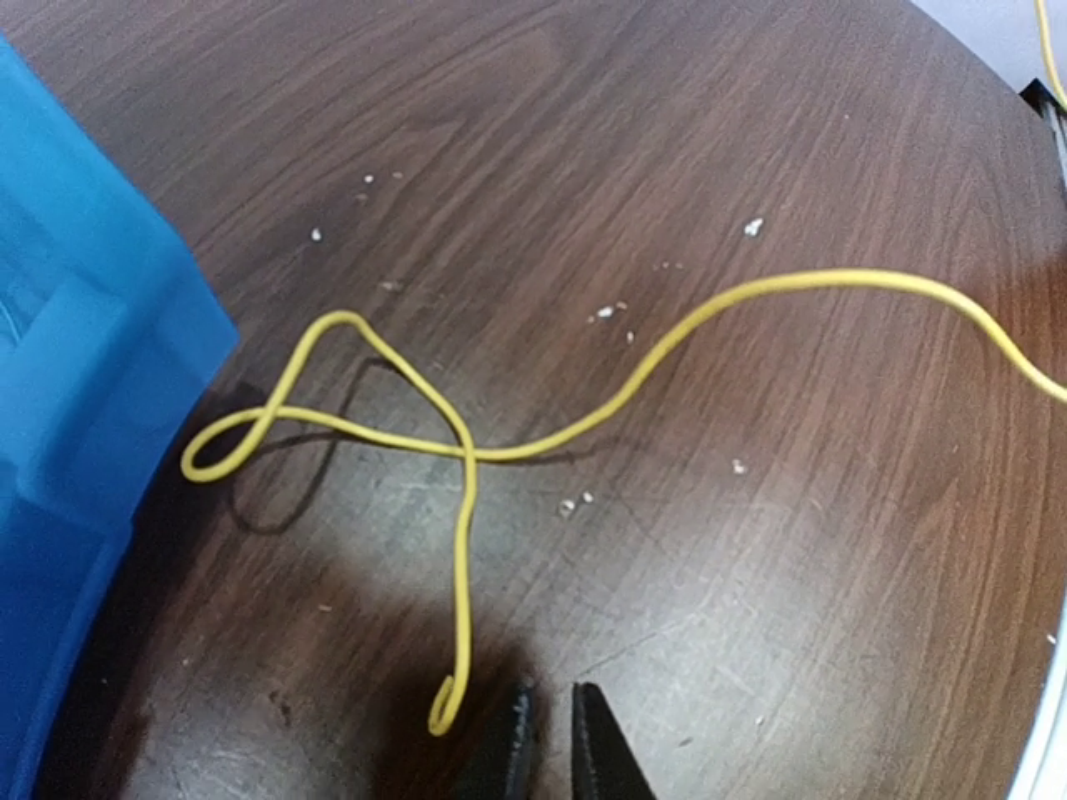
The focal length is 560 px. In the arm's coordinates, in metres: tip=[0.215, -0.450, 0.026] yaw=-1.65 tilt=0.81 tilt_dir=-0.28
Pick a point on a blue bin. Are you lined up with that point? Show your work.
Blue bin: at (117, 334)
Where the gripper would land if lowered straight down: (541, 698)
Error right in the picture ≈ -0.068 m
Error up in the picture ≈ 0.047 m
Picture right, in the arm's axes = (cos(yaw), sin(yaw)) = (cos(-1.65), sin(-1.65)) = (-0.079, -0.997)
Picture up, in the arm's axes = (-sin(yaw), cos(yaw)) = (0.997, -0.079)
Move = error right × picture right + error up × picture up = -0.068 × (-0.079, -0.997) + 0.047 × (0.997, -0.079) = (0.052, 0.064) m
Goal = tip + move = (0.215, -0.450) + (0.052, 0.064) = (0.267, -0.386) m
Length of the move = √(0.052² + 0.064²) = 0.082 m
Lined up (within 0.02 m)? 0.082 ≥ 0.02, so no
